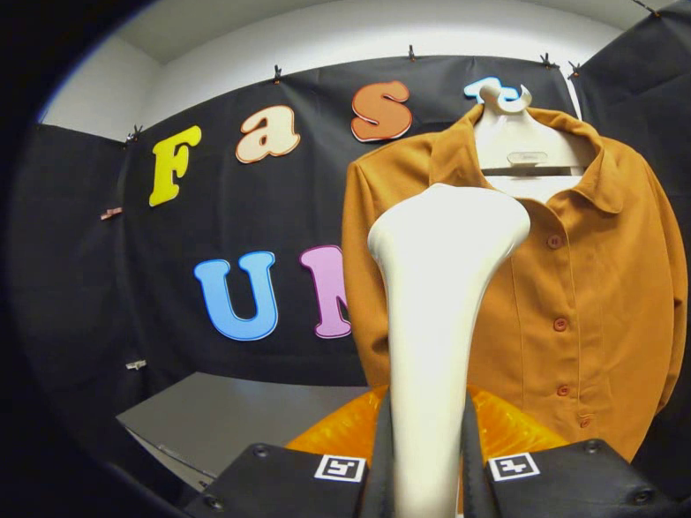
The rust-orange buttoned shirt located at (589,286) sits 221 mm from the camera.
For point (537,111) versus the white garment steamer located at (435,311), closer to the camera is the white garment steamer located at (435,311).
The z-distance from the camera to point (654,355) is 178 mm.
In this image, the depth of point (649,386) is roughly 173 mm.
Measured from the camera, point (254,314) is 934 mm away.
Comparing point (620,435) and point (467,331), the smaller distance from the camera belongs to point (467,331).
The distance between the lens and point (638,217) is 195 mm.
